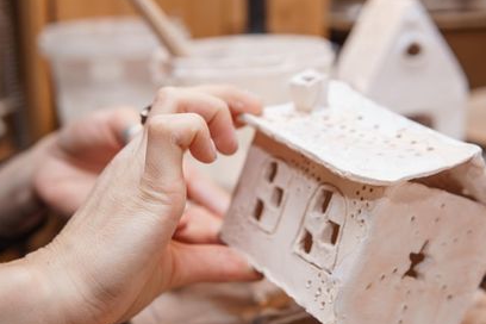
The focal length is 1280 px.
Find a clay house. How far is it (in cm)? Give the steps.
Position in the image: (365, 216)
Edges: (248, 120), (469, 299)
Apparent span = sqrt((469 - 248)**2 + (299 - 120)**2) = 284 px
Real span ~ 14.1 cm
Depth = focal length * real span / apparent span = 1280 * 14.1 / 284 = 63.5 cm
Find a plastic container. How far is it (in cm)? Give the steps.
Position in the image: (249, 75)
Edges: (200, 167), (319, 37)
Apparent span = sqrt((319 - 200)**2 + (167 - 37)**2) = 176 px
Real span ~ 11.8 cm
Depth = focal length * real span / apparent span = 1280 * 11.8 / 176 = 85.8 cm
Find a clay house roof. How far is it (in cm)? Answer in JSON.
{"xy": [374, 143], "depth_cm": 62.9}
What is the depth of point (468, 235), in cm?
63.8
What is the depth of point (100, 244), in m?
0.604
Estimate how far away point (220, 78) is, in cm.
84.6
